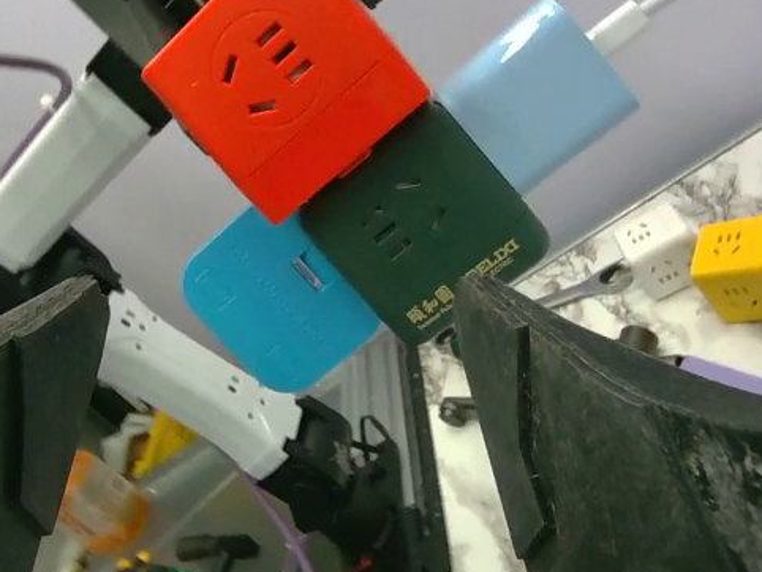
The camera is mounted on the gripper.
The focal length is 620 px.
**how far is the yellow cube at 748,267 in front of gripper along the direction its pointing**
roughly 17.1 centimetres

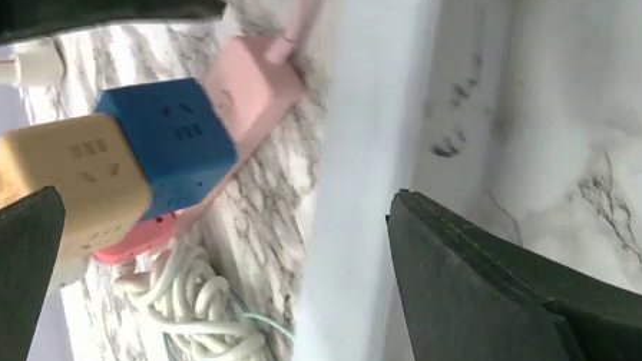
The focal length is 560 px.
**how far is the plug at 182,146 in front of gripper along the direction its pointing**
roughly 10.5 centimetres

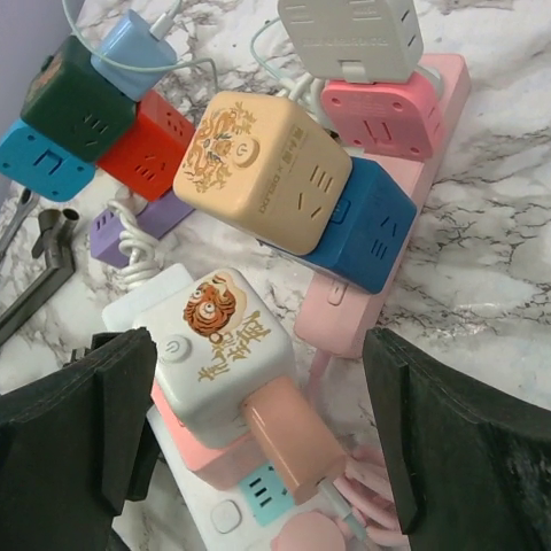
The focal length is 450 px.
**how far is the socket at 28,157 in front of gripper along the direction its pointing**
roughly 20.7 centimetres

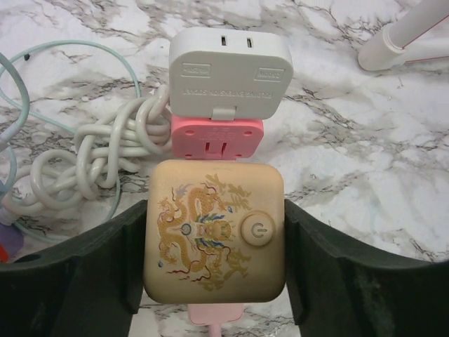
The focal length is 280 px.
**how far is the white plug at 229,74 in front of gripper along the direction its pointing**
roughly 4.6 centimetres

